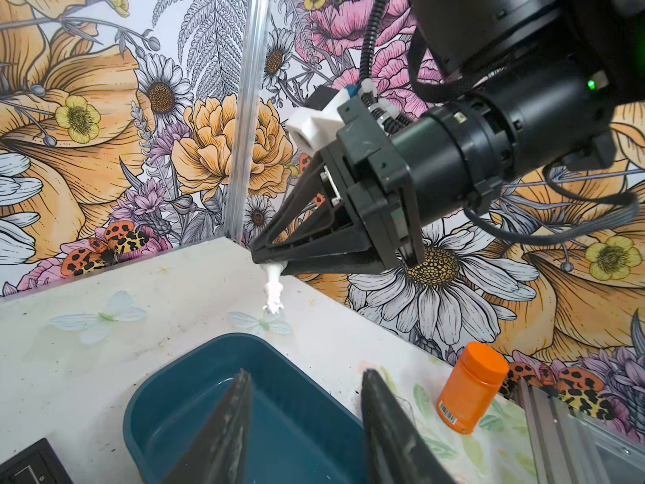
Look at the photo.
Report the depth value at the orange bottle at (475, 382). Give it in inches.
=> 13.8in
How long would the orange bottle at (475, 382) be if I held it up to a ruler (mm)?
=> 118mm
